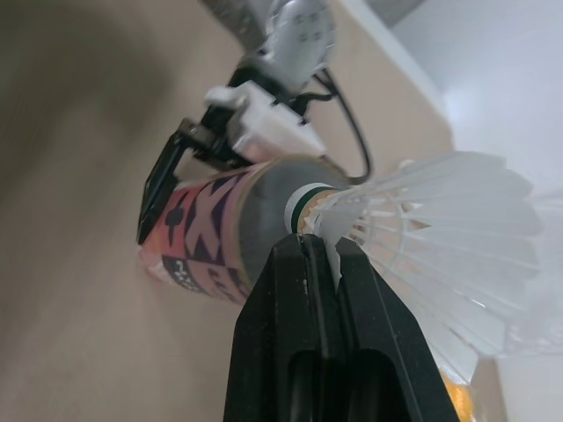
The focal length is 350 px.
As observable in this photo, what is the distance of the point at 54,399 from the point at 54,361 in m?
0.020

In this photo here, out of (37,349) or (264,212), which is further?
(37,349)

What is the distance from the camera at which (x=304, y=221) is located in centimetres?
11.3

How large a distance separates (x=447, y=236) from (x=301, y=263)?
0.070m

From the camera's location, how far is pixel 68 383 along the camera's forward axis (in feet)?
0.630

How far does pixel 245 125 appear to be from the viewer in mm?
179

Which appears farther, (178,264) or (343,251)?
(178,264)

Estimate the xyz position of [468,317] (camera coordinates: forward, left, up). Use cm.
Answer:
(11.7, -6.3, -3.7)

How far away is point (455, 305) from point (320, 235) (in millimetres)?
62

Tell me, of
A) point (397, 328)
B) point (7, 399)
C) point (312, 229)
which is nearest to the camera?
point (397, 328)

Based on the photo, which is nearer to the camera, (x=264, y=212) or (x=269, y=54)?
(x=264, y=212)

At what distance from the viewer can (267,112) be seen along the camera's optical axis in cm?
18.7

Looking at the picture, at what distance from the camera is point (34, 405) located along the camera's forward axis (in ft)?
0.591

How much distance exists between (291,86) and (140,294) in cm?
17.5

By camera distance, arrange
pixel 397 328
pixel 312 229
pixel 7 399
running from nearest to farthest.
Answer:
1. pixel 397 328
2. pixel 312 229
3. pixel 7 399

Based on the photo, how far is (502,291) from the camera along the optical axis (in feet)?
0.379

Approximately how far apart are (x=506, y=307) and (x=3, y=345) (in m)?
0.237

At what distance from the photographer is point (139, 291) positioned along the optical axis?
0.234 metres

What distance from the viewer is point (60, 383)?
19.0 cm

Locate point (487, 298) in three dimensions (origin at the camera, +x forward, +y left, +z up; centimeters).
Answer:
(11.6, -7.0, -3.0)

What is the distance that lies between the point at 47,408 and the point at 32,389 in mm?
13

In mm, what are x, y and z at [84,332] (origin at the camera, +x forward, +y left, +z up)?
(205, 121, -74)

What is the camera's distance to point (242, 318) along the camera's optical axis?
0.064m
